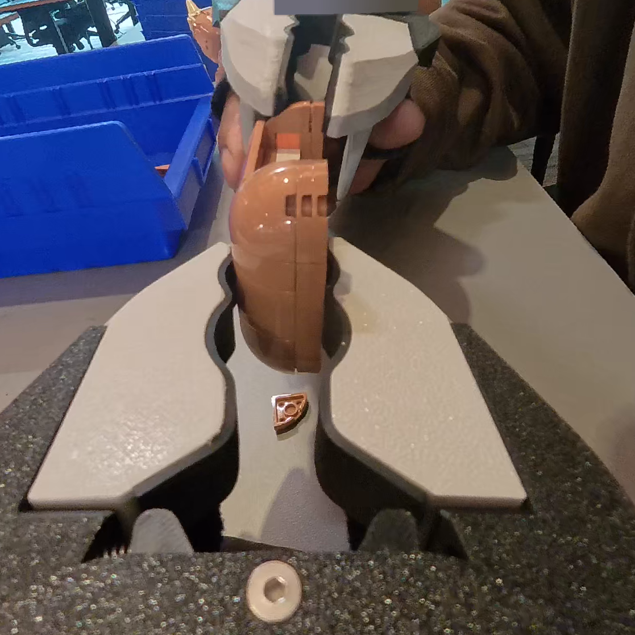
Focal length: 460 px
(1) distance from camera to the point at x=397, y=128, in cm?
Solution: Roughly 19.9 cm.
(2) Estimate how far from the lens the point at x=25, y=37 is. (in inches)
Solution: Roughly 141.7 in.
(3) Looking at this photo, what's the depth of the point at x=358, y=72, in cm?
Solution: Roughly 12.5 cm.
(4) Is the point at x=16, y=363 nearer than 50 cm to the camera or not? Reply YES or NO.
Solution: YES.
